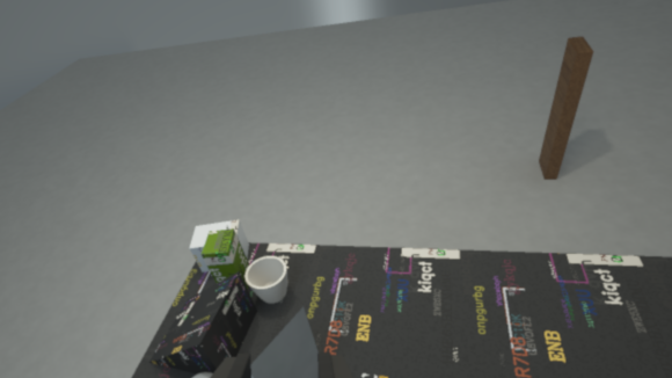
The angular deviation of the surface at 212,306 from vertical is 54 deg.
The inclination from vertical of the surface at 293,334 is 0 deg.
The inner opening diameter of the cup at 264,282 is 50 mm.
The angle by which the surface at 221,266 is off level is 90 deg.
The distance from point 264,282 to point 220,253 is 87 mm.
